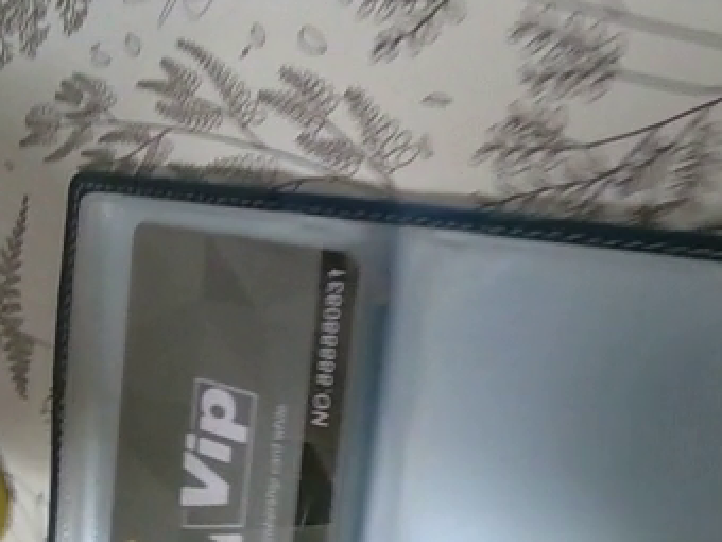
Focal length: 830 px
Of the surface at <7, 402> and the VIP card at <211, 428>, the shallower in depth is the VIP card at <211, 428>.
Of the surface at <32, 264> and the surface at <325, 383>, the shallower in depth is the surface at <325, 383>.
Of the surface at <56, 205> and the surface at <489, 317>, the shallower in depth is the surface at <489, 317>.
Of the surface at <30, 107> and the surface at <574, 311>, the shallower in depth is the surface at <574, 311>.
